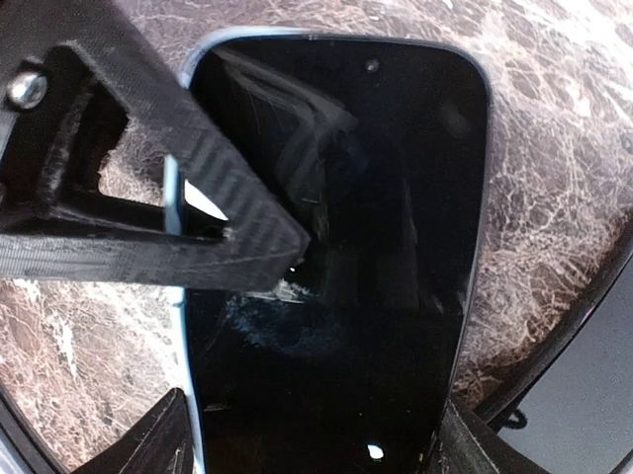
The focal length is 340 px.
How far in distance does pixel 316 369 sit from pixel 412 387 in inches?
1.09

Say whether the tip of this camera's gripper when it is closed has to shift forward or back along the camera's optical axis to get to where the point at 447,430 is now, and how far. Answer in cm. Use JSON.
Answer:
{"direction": "back", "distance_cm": 1.7}

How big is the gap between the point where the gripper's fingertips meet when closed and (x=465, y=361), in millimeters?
56

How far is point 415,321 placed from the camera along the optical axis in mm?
84

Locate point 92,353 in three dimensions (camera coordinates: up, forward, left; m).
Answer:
(-0.055, 0.134, 0.103)

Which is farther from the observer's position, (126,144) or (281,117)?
(126,144)

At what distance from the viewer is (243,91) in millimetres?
81

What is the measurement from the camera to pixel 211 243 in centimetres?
6.9

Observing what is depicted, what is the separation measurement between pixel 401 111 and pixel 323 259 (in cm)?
4.2

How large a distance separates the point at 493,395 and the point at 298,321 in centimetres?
7.7

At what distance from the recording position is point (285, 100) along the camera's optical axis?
8.0 centimetres

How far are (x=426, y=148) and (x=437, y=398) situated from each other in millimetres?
70

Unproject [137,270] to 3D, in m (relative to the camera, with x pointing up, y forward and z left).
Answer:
(-0.007, 0.065, 0.035)

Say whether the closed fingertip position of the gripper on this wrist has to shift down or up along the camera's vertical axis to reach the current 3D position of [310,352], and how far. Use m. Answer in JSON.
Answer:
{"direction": "up", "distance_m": 0.023}

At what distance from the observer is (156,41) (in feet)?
0.474

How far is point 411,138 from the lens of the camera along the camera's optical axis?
3.14 inches

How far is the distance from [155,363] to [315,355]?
0.082 m

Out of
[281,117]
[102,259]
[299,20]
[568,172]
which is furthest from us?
[299,20]

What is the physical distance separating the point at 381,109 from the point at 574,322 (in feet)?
0.303

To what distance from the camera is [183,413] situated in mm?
86

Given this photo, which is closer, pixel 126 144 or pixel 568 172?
pixel 568 172

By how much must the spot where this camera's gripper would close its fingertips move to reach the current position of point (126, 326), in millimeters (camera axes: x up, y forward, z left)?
(13, 37, 80)

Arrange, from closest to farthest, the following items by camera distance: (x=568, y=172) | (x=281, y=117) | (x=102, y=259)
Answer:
(x=102, y=259)
(x=281, y=117)
(x=568, y=172)

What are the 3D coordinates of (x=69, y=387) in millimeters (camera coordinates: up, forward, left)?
(-79, 136, 125)

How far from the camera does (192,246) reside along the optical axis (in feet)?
0.221

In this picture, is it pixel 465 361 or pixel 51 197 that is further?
pixel 465 361

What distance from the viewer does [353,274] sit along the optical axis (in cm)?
8.4
